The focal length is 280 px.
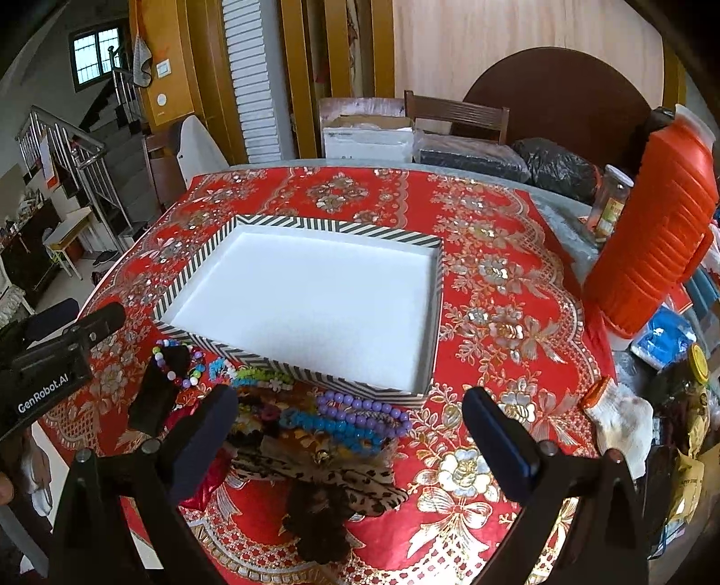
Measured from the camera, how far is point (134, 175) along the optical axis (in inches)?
70.96

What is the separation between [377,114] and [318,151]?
1.140 feet

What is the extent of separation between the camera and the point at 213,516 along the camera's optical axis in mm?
157

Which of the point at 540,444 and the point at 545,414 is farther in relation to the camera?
the point at 545,414

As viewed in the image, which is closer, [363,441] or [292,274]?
[363,441]

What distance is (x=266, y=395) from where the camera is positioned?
244 millimetres

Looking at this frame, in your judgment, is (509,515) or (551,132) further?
(551,132)

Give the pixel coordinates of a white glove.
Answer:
[622, 416]

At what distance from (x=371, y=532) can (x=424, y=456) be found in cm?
8.2

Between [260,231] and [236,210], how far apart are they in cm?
13.5

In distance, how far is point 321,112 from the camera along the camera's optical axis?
3.089 ft

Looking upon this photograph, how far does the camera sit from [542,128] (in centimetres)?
81.0

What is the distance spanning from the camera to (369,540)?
0.508 ft

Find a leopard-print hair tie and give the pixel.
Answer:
[315,470]

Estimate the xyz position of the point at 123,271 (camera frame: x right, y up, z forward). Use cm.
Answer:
(-46.2, 5.0, 39.6)

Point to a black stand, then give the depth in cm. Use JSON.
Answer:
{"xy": [154, 397], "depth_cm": 21.3}

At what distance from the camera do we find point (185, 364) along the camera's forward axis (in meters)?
0.25

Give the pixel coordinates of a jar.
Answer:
(608, 203)

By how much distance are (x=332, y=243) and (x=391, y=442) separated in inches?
11.23

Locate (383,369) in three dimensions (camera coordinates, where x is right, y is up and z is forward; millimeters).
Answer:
(24, -75, 265)

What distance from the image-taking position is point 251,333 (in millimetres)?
296

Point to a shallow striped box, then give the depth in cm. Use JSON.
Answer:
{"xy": [287, 367], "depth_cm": 23.3}

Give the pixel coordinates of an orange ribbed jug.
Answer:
[654,225]
